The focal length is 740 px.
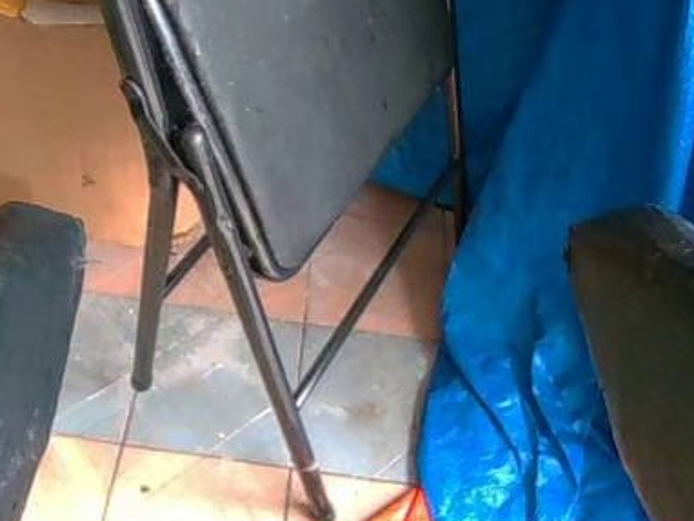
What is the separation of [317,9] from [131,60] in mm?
186

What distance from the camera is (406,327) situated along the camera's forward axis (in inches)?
37.22

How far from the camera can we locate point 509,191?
0.818 meters

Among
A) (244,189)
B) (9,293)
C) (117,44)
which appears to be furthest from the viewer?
(244,189)

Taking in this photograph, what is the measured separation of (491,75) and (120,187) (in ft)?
1.458

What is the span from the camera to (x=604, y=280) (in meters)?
0.096

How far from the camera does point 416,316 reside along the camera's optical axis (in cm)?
95.6

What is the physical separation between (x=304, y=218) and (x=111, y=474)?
0.381m

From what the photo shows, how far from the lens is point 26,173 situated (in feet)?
2.724

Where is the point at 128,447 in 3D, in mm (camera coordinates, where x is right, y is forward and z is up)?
(-236, 790, -200)

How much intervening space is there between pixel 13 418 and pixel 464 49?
2.670 feet

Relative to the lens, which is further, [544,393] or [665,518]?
[544,393]

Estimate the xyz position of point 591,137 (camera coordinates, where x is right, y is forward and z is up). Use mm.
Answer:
(226, 704, 117)

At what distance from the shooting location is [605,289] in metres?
0.096

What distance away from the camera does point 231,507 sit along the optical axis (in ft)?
2.543

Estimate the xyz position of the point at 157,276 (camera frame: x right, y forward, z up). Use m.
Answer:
(-0.163, 0.619, -0.014)

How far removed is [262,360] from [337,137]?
195mm

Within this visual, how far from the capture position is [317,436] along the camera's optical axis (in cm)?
84.6

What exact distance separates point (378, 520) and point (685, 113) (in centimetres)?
49.2

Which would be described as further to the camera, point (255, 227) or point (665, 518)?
point (255, 227)

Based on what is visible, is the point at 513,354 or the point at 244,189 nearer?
the point at 244,189

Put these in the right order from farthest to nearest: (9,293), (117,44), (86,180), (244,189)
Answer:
(86,180) → (244,189) → (117,44) → (9,293)

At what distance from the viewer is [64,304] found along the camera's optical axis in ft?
0.302
